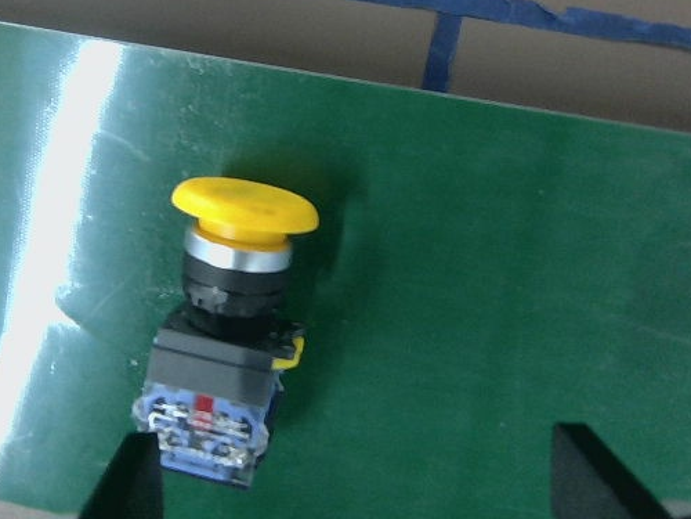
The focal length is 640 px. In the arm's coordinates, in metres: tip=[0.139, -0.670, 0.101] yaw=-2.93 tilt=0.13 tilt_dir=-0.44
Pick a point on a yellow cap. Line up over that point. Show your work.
Yellow cap: pixel (248, 215)
Where the gripper would land: (355, 398)
Offset right in the picture ≈ -0.025 m
Offset up in the picture ≈ 0.056 m
Picture right, in the arm's axes = (cos(yaw), sin(yaw)) = (cos(-2.93), sin(-2.93)) = (-0.978, -0.210)
Picture up, in the arm's axes = (-sin(yaw), cos(yaw)) = (0.210, -0.978)
Move = offset right × picture right + offset up × picture up = -0.025 × (-0.978, -0.210) + 0.056 × (0.210, -0.978) = (0.036, -0.050) m
Target = tip + move = (0.139, -0.670) + (0.036, -0.050) = (0.175, -0.720) m
Length of the move = √(0.036² + (-0.050)²) = 0.062 m
Already lined up (within 0.02 m)? 0.062 ≥ 0.02, so no
